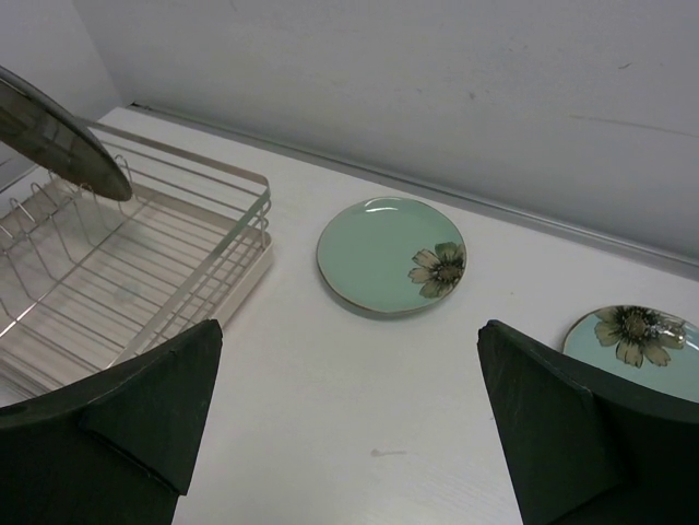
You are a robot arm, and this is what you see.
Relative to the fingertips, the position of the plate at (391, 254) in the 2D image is higher.
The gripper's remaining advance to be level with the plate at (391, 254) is 317 mm.
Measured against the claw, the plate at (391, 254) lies right.
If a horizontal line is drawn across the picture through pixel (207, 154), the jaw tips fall below it.
